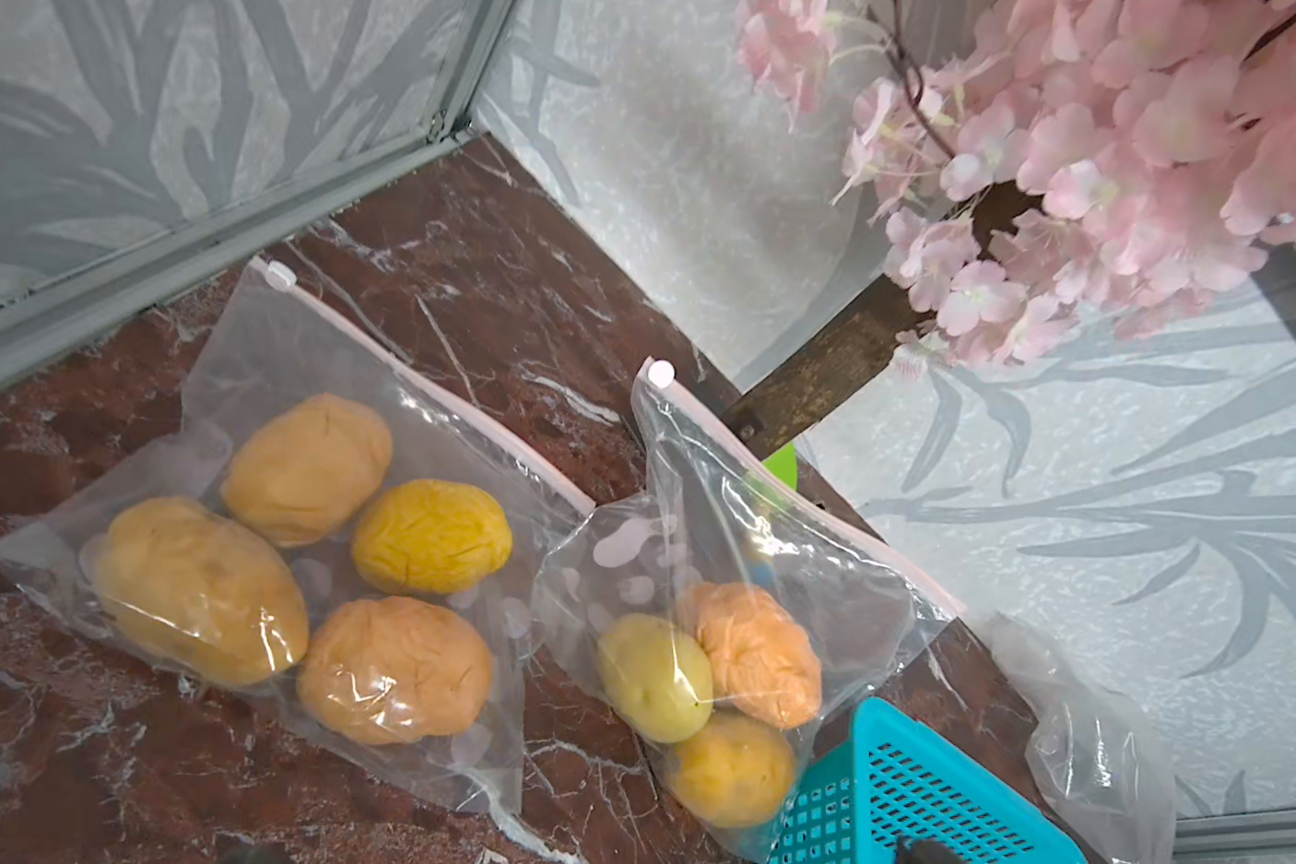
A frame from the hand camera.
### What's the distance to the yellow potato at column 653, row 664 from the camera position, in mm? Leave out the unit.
341

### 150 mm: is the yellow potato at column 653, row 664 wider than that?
No

